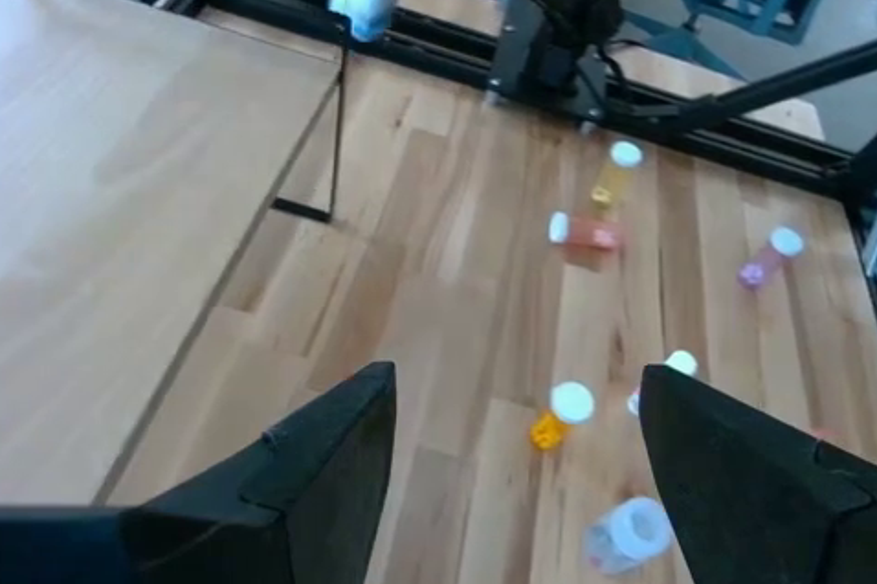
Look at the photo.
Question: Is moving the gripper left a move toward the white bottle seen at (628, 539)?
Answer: No.

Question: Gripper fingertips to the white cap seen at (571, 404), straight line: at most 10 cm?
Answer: No.

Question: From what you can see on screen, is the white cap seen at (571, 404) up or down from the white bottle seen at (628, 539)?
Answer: Up.

